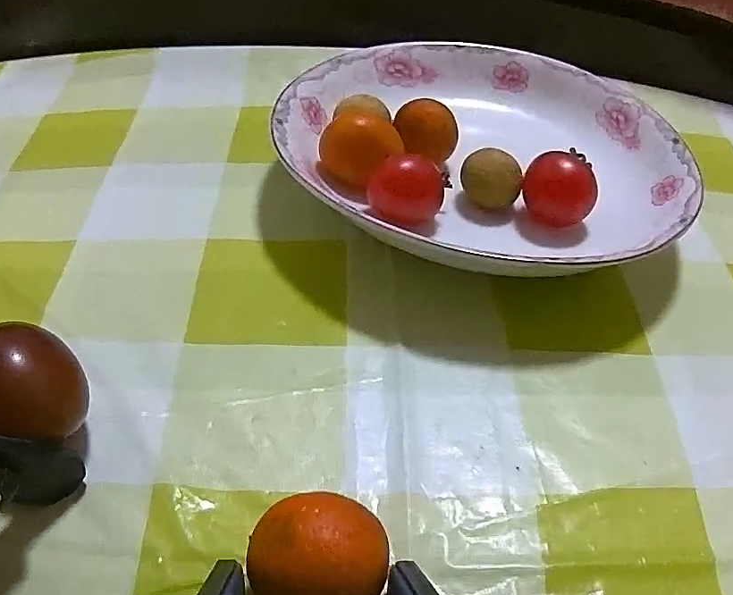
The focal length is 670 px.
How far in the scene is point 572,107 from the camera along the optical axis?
1.039 ft

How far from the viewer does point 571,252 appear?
0.248 metres

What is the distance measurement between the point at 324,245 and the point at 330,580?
0.508ft

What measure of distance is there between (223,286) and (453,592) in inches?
5.33

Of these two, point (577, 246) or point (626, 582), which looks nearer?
point (626, 582)

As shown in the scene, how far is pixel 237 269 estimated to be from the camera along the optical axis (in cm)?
24.5

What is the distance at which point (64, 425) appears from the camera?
16.5 centimetres

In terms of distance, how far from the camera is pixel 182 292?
0.764 ft

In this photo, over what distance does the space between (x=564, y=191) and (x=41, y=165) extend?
0.238 meters

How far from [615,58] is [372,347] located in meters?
0.265

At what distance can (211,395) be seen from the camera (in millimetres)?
201

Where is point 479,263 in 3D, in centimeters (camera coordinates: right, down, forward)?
(3.6, -1.1, 20.9)

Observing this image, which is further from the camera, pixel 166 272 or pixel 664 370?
pixel 166 272

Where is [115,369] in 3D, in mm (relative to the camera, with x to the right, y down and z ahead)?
(-82, 22, 205)

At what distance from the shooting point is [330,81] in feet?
0.994

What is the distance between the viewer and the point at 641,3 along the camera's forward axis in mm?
348

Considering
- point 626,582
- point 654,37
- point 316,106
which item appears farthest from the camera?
point 654,37

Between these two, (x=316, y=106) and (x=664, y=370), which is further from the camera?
(x=316, y=106)

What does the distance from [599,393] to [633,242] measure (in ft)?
0.226

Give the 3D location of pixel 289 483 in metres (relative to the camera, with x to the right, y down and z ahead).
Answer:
(-0.022, 0.052, 0.179)

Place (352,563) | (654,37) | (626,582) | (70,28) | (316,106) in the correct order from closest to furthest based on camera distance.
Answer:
(352,563) → (626,582) → (316,106) → (654,37) → (70,28)

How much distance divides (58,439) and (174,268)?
0.093 m

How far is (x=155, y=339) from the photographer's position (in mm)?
216
